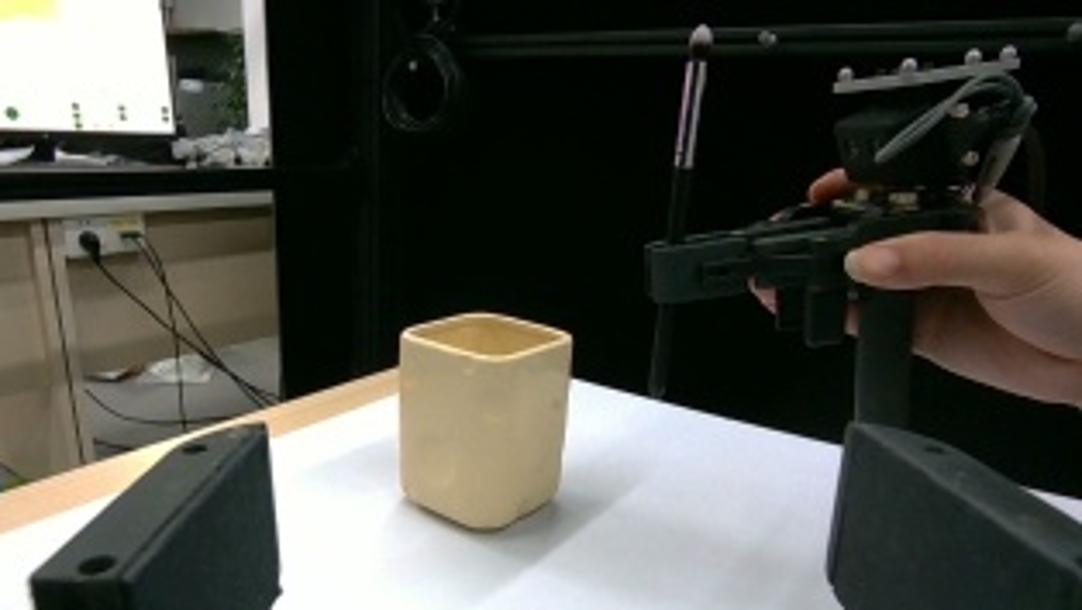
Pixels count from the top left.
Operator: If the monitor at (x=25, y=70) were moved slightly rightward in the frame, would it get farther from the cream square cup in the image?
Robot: no
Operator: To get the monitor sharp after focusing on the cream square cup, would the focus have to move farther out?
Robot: yes
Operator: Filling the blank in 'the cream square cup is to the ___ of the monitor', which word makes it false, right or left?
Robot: left
